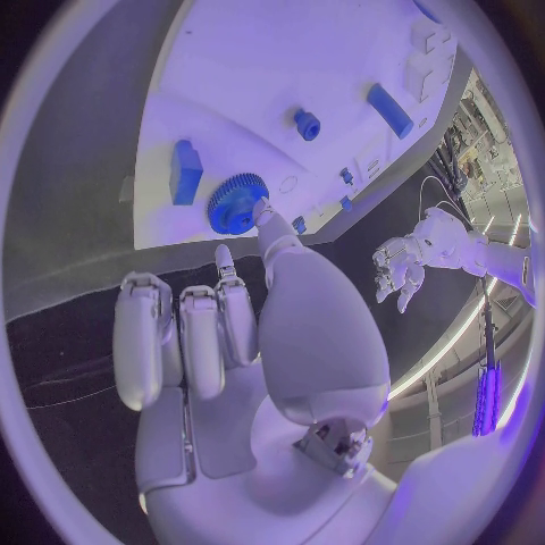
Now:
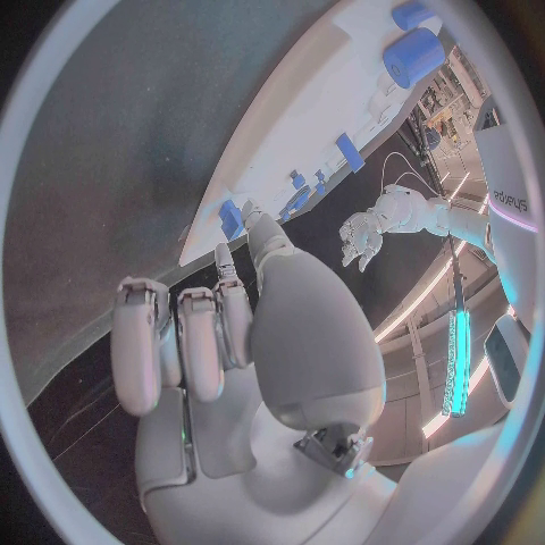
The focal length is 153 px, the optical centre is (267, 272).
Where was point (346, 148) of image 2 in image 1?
[385, 100]
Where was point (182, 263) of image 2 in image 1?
[138, 243]
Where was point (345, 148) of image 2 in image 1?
[383, 100]
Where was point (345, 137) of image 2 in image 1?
[382, 89]
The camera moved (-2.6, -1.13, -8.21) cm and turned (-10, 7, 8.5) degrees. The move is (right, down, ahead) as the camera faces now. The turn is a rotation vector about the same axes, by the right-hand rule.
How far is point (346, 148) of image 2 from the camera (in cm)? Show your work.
Same point in image 1: (385, 100)
Lens distortion: too large to triangulate
Depth ~ 13.6 cm
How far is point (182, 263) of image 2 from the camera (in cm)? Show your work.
Same point in image 1: (138, 243)
Lens distortion: too large to triangulate
Depth ~ 17.1 cm
